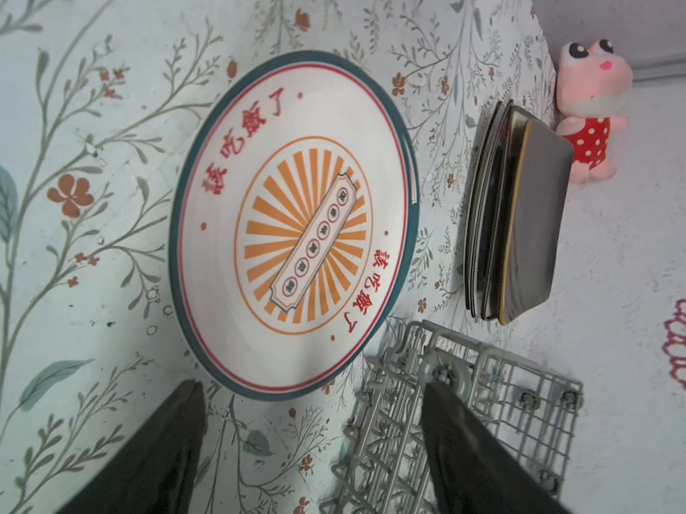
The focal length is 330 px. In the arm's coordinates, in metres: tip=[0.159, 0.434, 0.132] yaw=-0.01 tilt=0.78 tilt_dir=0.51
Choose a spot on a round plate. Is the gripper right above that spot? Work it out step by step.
Round plate: at (296, 213)
Spot straight below the gripper: (205, 317)
Gap right in the picture ≈ 0.060 m
Gap up in the picture ≈ 0.040 m
Picture right, in the arm's axes = (cos(yaw), sin(yaw)) = (cos(-0.01), sin(-0.01)) = (1.000, -0.010)
Picture up, in the arm's axes = (-sin(yaw), cos(yaw)) = (0.010, 1.000)
Move = gap right * picture right + gap up * picture up = 0.060 * (1.000, -0.010) + 0.040 * (0.010, 1.000) = (0.060, 0.039) m
Goal = tip + move = (0.159, 0.434) + (0.060, 0.039) = (0.219, 0.473) m
Distance to move = sqrt(0.060^2 + 0.039^2) = 0.072 m
Lined up (within 0.02 m)? 0.072 >= 0.02, so no
